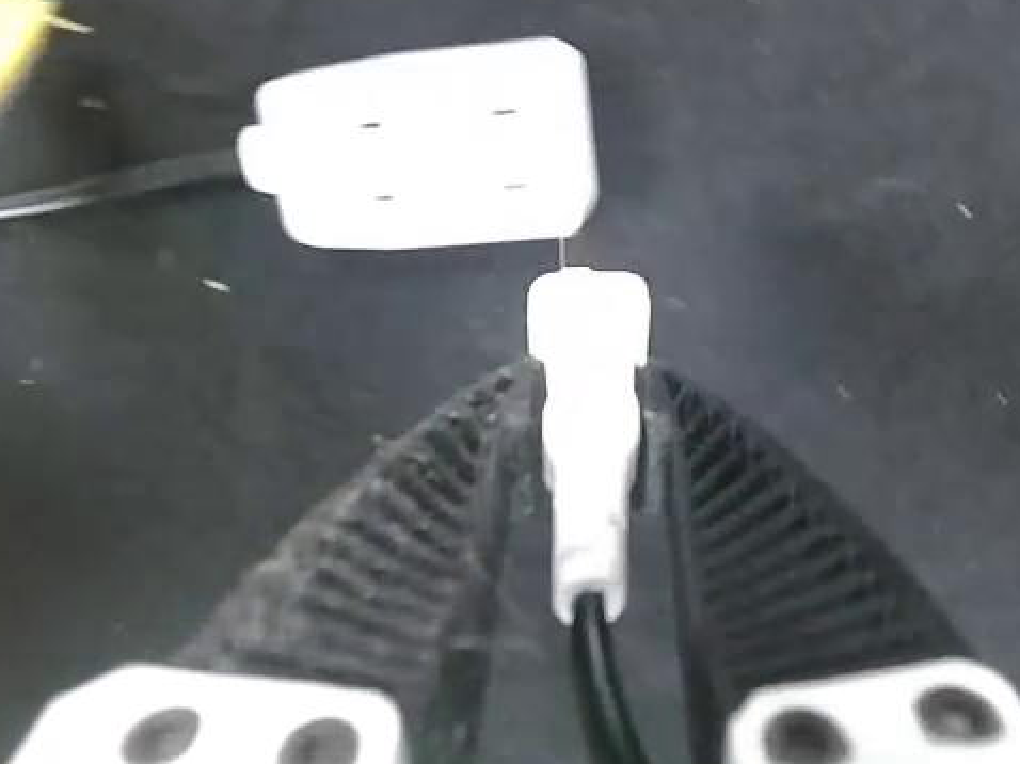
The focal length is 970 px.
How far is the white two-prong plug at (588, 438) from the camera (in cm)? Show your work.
Real size: about 4.4 cm
Edge pixels: (588, 269), (588, 592)
Apparent size = 592 - 269 = 323 px
Depth = focal length * real size / apparent size = 970 * 4.4 / 323 = 13.2 cm
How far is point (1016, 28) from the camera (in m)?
0.162
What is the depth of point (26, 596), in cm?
20.6
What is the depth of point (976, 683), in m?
0.078
